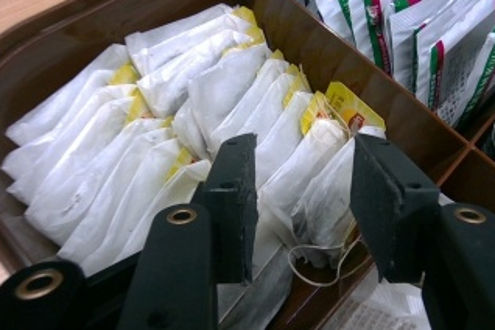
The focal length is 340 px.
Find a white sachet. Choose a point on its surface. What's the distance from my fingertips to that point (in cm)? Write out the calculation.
Where the fingertips would meet: at (312, 177), depth: about 11.2 cm
White sachet: at (42, 119), depth: about 11.4 cm
Forward = object depth - fingertip depth = 11.4 - 11.2 = 0.2 cm
Right of the fingertips: about -9.1 cm
Down from the fingertips: about -2.0 cm
Distance = sqrt(forward^2 + right^2 + down^2) = sqrt(0.2^2 + (-9.1)^2 + (-2.0)^2) = 9.3 cm
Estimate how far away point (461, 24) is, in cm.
13.5
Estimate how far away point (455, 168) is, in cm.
12.7
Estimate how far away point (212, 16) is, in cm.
15.0
